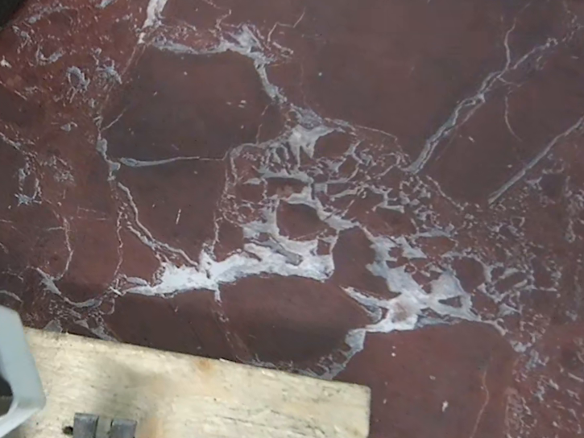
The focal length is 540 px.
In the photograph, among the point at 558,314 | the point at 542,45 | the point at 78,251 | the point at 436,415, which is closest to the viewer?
the point at 78,251

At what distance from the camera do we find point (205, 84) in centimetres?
33.0

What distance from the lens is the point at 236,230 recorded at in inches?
12.36

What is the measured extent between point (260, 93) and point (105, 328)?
0.155 m

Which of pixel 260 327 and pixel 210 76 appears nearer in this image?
pixel 260 327

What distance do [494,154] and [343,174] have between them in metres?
0.078

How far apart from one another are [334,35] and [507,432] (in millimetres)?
216

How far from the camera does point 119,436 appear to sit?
0.709ft

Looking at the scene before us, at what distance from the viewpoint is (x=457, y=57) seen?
1.188 feet

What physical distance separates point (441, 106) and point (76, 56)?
0.209m

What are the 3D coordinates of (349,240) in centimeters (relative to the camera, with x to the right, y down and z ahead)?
(2.6, 1.1, 32.6)

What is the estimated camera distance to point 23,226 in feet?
0.944

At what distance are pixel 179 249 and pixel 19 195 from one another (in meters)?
0.099

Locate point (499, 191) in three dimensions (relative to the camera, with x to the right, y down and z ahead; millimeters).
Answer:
(100, -13, 348)

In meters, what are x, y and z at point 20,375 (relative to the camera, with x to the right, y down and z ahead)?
(-0.071, 0.039, 0.131)

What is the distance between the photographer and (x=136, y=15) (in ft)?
1.086

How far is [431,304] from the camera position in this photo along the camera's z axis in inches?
12.88

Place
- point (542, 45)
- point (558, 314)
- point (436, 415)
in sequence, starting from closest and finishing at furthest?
1. point (436, 415)
2. point (558, 314)
3. point (542, 45)

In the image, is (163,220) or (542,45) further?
(542,45)

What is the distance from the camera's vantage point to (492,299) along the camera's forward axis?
33.4cm

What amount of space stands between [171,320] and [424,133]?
0.169m

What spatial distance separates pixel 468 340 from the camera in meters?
0.326

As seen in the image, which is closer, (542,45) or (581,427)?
(581,427)
